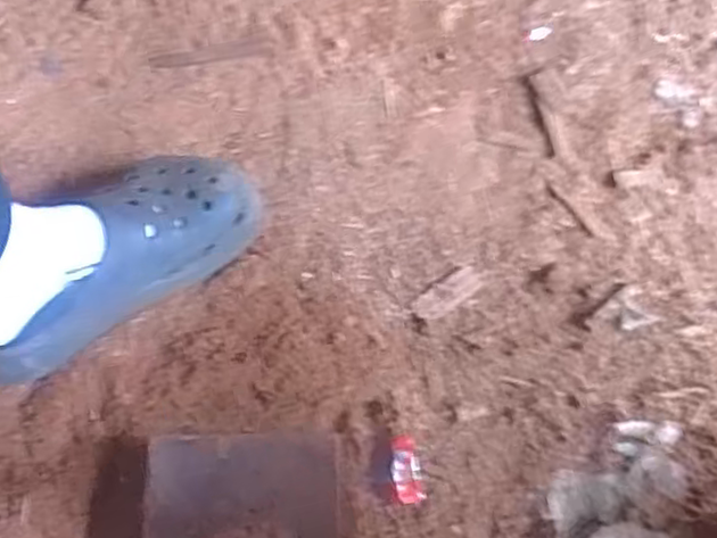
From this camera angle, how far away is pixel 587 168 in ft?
2.335

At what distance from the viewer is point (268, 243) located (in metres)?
0.653

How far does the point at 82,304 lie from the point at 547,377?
14.53 inches

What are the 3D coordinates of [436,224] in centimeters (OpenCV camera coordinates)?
(6.7, -3.8, 68.3)

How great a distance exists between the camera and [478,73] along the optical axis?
2.420 feet

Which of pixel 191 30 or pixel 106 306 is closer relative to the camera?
pixel 106 306

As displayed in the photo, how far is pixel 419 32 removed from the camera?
74.3cm

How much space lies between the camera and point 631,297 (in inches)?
26.07

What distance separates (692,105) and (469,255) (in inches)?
10.17

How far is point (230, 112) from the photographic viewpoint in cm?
70.2

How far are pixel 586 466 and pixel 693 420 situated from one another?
0.094 metres

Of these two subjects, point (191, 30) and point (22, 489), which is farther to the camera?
point (191, 30)

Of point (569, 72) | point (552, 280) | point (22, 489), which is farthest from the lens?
point (569, 72)

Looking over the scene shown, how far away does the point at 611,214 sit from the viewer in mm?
697

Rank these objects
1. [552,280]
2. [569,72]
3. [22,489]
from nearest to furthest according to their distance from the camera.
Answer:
[22,489] < [552,280] < [569,72]

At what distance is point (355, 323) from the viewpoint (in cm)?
63.2

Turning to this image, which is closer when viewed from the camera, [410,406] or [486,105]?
[410,406]

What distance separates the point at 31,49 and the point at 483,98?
1.351ft

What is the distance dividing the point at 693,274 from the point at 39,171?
1.870 ft

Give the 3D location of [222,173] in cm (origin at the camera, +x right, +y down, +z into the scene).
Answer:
(-10.8, -7.5, 61.9)

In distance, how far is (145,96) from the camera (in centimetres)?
69.9

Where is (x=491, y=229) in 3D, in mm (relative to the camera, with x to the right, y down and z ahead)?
(115, -34, 687)

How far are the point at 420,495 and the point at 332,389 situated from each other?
0.342 feet
